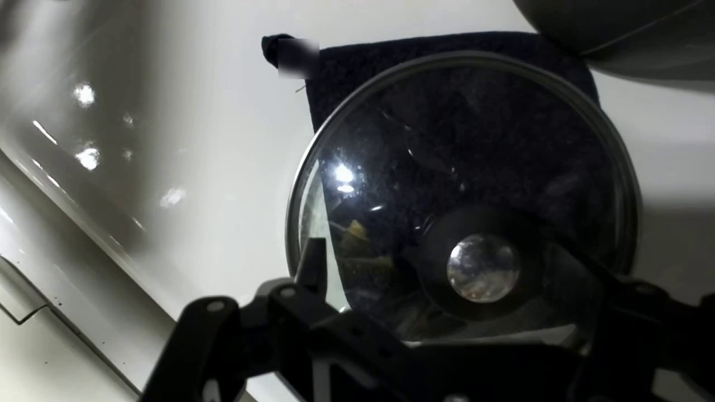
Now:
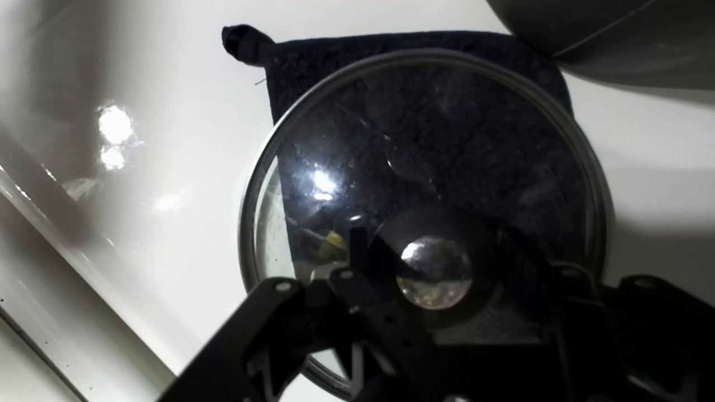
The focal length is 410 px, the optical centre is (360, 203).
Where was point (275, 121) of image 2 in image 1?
[316, 127]
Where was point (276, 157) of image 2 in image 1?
[317, 161]
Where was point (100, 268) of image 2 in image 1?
[150, 270]
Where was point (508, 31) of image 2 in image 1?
[535, 30]
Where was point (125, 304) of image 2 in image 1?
[175, 304]
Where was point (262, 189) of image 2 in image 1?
[305, 192]
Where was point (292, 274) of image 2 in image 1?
[334, 272]
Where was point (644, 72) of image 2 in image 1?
[669, 68]
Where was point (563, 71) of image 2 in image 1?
[591, 68]
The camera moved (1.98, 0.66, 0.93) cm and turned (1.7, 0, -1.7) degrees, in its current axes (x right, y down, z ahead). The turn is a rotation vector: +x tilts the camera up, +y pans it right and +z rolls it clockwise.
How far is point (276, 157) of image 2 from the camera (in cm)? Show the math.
Same point in image 1: (317, 161)
Lens distortion: small
Without the rotation = (317, 161) rotated by (-1.7, 0, 1.7) degrees = (318, 172)
Disparity in x = 318 - 276 = 42 px
Pixels from centre = 318 - 360 = -42 px
Depth = (focal length × move right - pixels from centre × move ahead) / disparity = (410 × 1.98 - (-42) × 0.93) / 42 = (811.8 - (-39.06)) / 42 = 850.86 / 42 = 20.3 cm
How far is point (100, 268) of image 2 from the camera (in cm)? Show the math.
Same point in image 1: (150, 270)
Lens distortion: small
Without the rotation = (150, 270) rotated by (-1.7, 0, 1.7) degrees = (147, 276)
Disparity in x = 147 - 100 = 47 px
Pixels from centre = 147 - 360 = -213 px
Depth = (focal length × move right - pixels from centre × move ahead) / disparity = (410 × 1.98 - (-213) × 0.93) / 47 = (811.8 - (-198.09)) / 47 = 1009.89 / 47 = 21.5 cm
